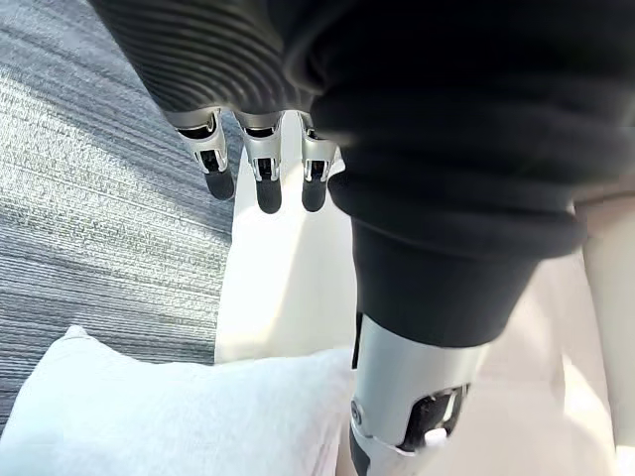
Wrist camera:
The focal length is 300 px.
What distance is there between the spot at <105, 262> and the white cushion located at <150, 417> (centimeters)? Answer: 26.7 centimeters
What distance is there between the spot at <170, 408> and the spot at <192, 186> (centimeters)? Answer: 36.7 centimeters
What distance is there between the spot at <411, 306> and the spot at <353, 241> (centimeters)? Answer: 1.9 centimeters
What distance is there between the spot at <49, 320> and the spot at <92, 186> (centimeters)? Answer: 17.5 centimeters
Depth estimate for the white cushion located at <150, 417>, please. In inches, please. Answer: 8.0 inches
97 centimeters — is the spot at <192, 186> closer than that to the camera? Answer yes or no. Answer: Yes
